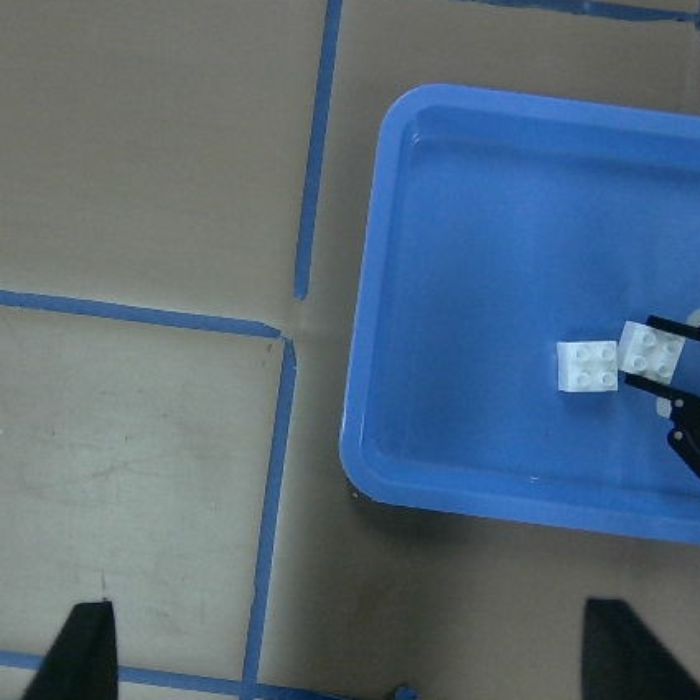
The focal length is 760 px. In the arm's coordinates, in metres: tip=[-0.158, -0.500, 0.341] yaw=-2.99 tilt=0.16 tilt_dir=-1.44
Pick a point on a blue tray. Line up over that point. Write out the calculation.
Blue tray: pixel (537, 223)
Going straight down, the gripper lands at: (317, 444)
Gap right in the picture ≈ 0.149 m
Gap up in the picture ≈ 0.144 m
Picture right, in the arm's axes = (cos(yaw), sin(yaw)) = (cos(-2.99), sin(-2.99)) = (-0.989, -0.151)
Picture up, in the arm's axes = (-sin(yaw), cos(yaw)) = (0.151, -0.989)
Move = gap right · picture right + gap up · picture up = 0.149 · (-0.989, -0.151) + 0.144 · (0.151, -0.989) = (-0.126, -0.165) m
Target = tip + move = (-0.158, -0.500) + (-0.126, -0.165) = (-0.284, -0.665) m
Distance to move = √((-0.126)² + (-0.165)²) = 0.208 m
Lined up before moving (within 0.02 m)? 0.208 ≥ 0.02, so no
